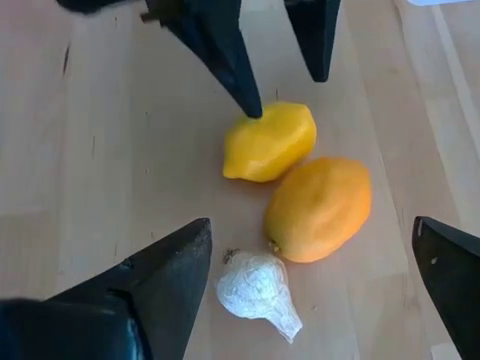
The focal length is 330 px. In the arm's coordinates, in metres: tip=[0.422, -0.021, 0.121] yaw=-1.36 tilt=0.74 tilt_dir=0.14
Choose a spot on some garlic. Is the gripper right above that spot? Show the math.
Garlic: at (255, 290)
Where the gripper would land: (286, 266)
Gap right in the picture ≈ -0.017 m
Gap up in the picture ≈ -0.015 m
Picture right, in the arm's axes = (cos(yaw), sin(yaw)) = (cos(-1.36), sin(-1.36)) = (0.209, -0.978)
Picture up, in the arm's axes = (-sin(yaw), cos(yaw)) = (0.978, 0.209)
Move = gap right × picture right + gap up × picture up = -0.017 × (0.209, -0.978) + (-0.015) × (0.978, 0.209) = (-0.018, 0.013) m
New position = tip + move = (0.422, -0.021) + (-0.018, 0.013) = (0.404, -0.008) m
Distance to move = √((-0.018)² + 0.013²) = 0.022 m
Lined up (within 0.02 m)? 0.022 ≥ 0.02, so no
